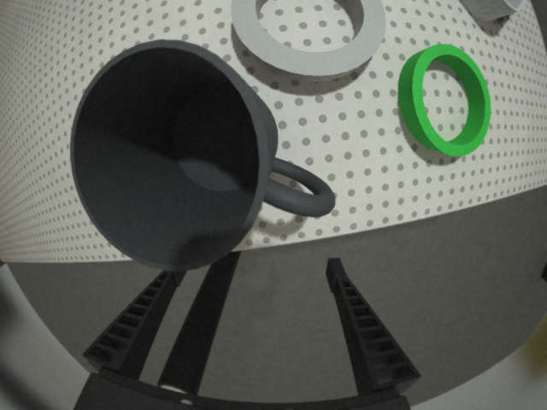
Check which of the mug seen at x=180, y=156 and pixel x=272, y=288 is farther from the camera.
=> pixel x=272, y=288
Which one's nearer, pixel x=173, y=37 or pixel x=192, y=298?
=> pixel x=173, y=37
How distant is pixel x=478, y=235 from the mug seen at x=180, y=156?
=> ~166.3 centimeters
